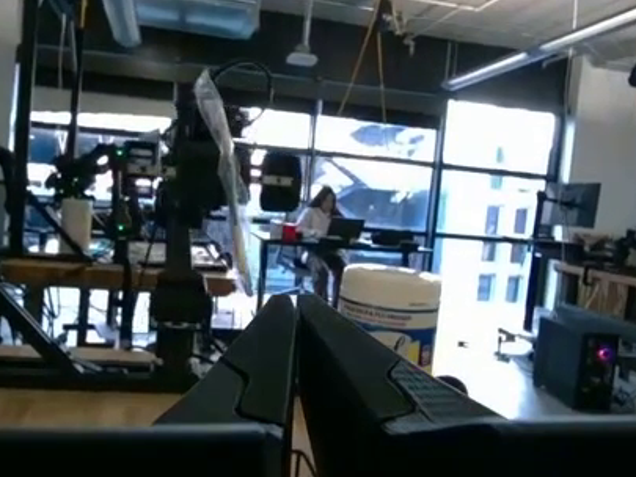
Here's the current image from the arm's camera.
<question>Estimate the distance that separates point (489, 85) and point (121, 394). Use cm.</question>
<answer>511</answer>
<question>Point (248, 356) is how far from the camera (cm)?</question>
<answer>8</answer>
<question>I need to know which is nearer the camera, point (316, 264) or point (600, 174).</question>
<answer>point (316, 264)</answer>
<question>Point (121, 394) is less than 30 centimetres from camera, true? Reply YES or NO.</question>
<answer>NO</answer>
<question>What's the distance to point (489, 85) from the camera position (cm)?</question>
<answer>510</answer>
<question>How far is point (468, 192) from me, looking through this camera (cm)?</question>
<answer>512</answer>
